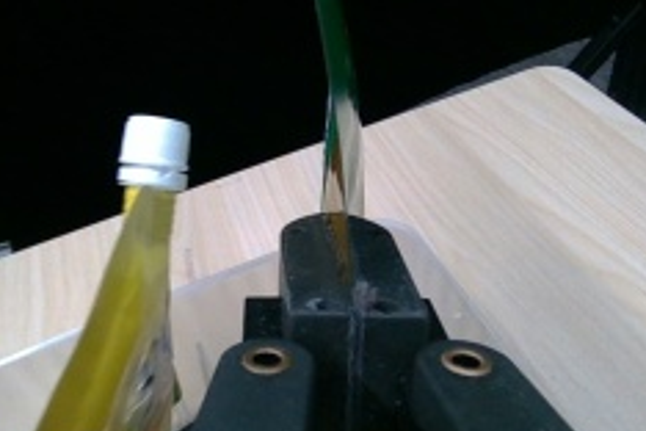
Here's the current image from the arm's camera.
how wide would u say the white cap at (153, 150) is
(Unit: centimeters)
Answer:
1.9 centimeters
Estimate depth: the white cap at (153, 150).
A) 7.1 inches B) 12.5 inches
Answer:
A
